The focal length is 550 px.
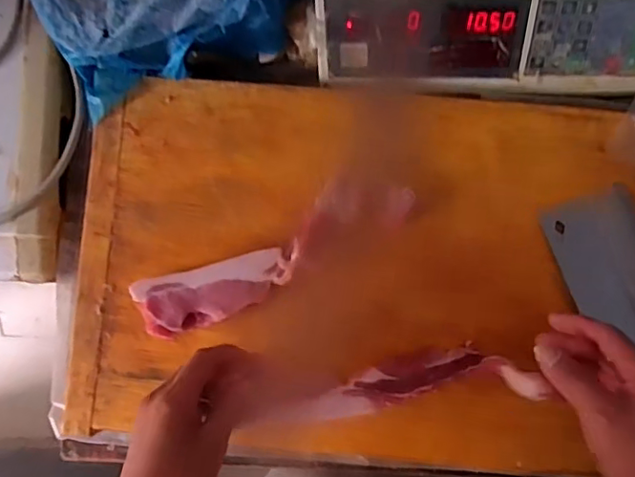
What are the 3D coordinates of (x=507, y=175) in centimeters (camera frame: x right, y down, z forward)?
(18.4, -6.1, 51.7)

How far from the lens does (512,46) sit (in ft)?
1.707

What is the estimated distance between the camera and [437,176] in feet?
1.684

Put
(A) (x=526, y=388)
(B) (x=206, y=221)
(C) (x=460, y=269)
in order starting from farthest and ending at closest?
1. (B) (x=206, y=221)
2. (C) (x=460, y=269)
3. (A) (x=526, y=388)

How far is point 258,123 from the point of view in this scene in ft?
1.831

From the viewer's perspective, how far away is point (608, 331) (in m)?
0.414

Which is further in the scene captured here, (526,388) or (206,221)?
(206,221)

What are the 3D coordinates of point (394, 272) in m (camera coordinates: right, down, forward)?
(0.074, 0.033, 0.513)

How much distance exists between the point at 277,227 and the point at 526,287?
0.251 m

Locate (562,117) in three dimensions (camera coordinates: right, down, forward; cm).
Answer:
(24.2, -11.9, 52.7)

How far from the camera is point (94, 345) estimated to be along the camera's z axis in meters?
0.552

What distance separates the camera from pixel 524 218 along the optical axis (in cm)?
51.3

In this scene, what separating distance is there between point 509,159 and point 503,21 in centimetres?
12.6

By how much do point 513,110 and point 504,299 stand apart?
0.186 meters

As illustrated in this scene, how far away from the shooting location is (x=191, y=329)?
526 mm

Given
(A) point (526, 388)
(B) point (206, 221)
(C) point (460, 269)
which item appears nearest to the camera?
(A) point (526, 388)

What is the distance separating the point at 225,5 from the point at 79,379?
38.0cm

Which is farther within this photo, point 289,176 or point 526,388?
point 289,176

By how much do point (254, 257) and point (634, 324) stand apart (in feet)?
1.196

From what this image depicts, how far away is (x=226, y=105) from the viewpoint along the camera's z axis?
56.3 cm

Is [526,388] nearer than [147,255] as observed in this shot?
Yes

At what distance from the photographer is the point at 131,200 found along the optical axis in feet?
1.857

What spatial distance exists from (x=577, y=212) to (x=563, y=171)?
0.042 meters
